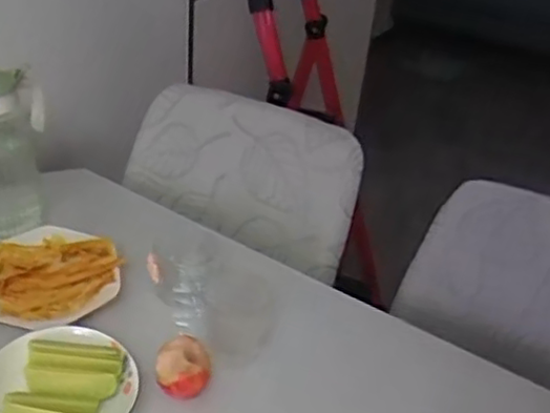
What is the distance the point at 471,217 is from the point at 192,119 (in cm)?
45.2

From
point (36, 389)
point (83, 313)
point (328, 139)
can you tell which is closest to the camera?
point (36, 389)

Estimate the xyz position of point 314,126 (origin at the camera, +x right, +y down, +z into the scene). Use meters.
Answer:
(0.056, -0.123, 1.107)

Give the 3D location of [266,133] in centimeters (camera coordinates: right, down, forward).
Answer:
(-1.8, -11.5, 113.0)

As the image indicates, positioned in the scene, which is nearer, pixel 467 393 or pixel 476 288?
pixel 467 393

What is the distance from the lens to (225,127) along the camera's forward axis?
1.140m

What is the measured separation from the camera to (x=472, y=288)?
99.8 cm

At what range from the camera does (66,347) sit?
0.802 metres

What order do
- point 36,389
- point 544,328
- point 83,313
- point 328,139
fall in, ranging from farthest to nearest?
point 328,139 → point 544,328 → point 83,313 → point 36,389

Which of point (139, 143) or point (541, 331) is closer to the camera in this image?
point (541, 331)

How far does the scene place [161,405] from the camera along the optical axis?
2.659ft

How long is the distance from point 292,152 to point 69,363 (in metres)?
0.505

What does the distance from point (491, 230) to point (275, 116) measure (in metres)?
0.363

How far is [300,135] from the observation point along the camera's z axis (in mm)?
1113

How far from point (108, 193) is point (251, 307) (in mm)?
393

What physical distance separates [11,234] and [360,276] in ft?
3.907

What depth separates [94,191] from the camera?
1120mm

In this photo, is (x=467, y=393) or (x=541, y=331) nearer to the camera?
(x=467, y=393)

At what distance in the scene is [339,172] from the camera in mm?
1096

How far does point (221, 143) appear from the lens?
1149 mm

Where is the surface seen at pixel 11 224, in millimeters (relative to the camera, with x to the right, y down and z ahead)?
(-411, 28, 1040)

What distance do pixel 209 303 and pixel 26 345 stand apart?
228mm

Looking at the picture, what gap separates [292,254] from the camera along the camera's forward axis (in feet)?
3.499
